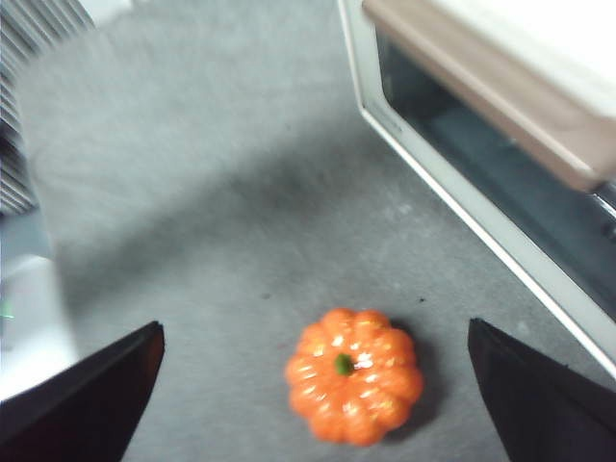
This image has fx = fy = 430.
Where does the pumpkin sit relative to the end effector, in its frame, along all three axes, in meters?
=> Right 0.022 m / down 0.106 m / forward 0.099 m
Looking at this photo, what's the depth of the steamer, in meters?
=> 0.312 m
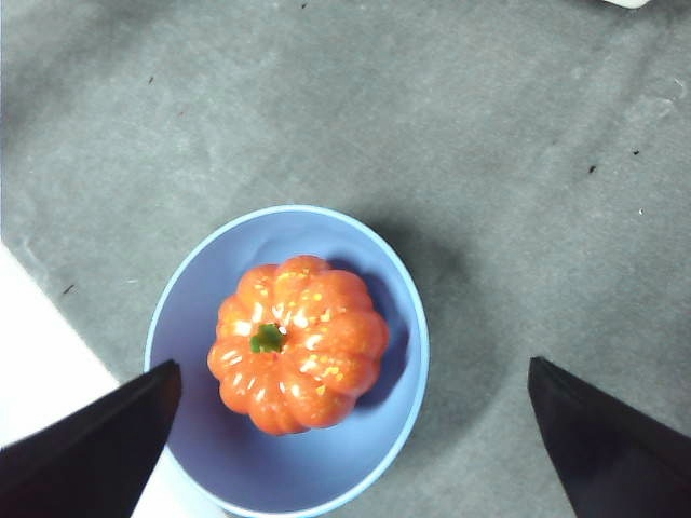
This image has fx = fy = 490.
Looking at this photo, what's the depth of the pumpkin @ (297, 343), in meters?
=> 0.208 m
